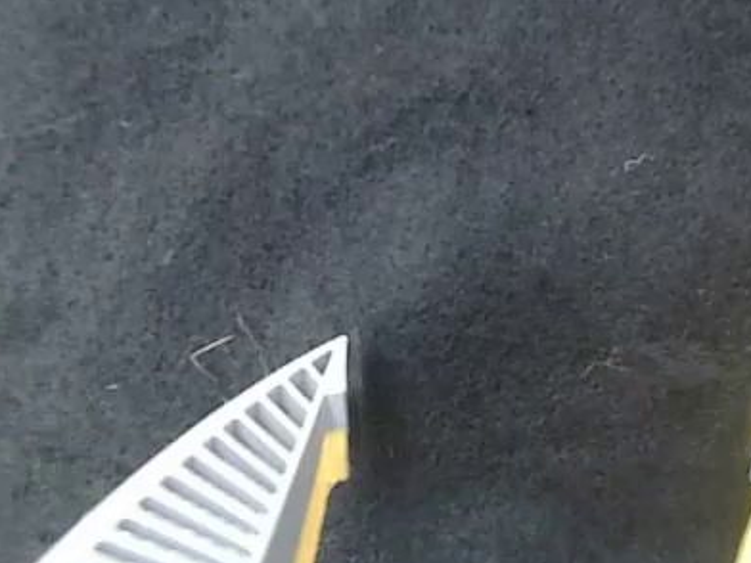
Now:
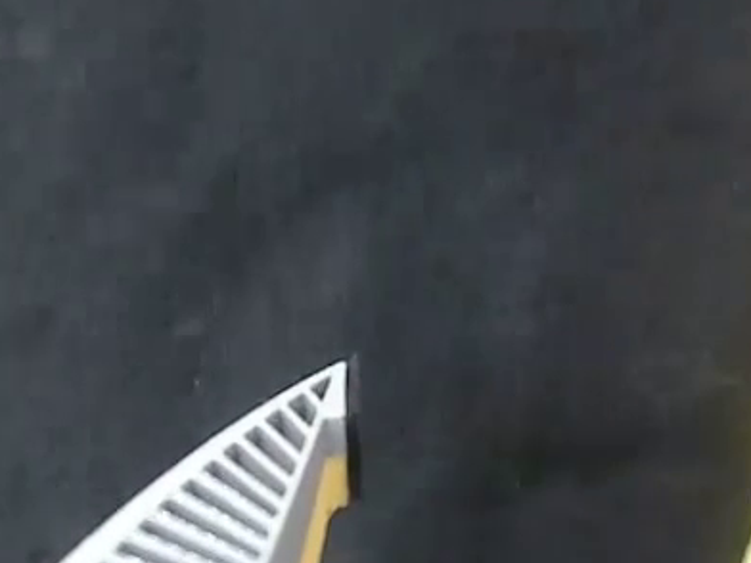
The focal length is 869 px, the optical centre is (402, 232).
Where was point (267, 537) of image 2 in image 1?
on the gripper
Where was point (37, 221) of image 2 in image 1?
[15, 191]
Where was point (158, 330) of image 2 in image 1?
[178, 342]
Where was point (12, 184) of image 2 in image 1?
out of view
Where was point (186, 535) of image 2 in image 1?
on the gripper
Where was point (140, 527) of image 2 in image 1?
on the gripper
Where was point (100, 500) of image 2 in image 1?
hidden
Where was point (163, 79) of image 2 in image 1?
out of view
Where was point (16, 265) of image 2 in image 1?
out of view
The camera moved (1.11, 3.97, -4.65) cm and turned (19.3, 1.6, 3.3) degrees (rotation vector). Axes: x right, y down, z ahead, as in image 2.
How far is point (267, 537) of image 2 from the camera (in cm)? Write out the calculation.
Match in image 1: it moves with the camera, so can't triangulate
Depth ≈ 9.1 cm
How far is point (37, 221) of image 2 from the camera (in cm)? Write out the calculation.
Match in image 1: (15, 191)
Lens distortion: small
Corrected for the turn = (15, 191) rotated by (-19.3, -1.6, -3.3) degrees = (-27, 518)
Parallax in y = 518 - 221 = 297 px
Pixels from centre = 518 - 232 = 286 px
Depth = (focal length · move down - pixels from centre · move ahead) / parallax = (869 · 3.97 - 286 · (-4.65)) / 297 = (3449.93 - (-1329.9)) / 297 = 4779.83 / 297 = 16.1 cm
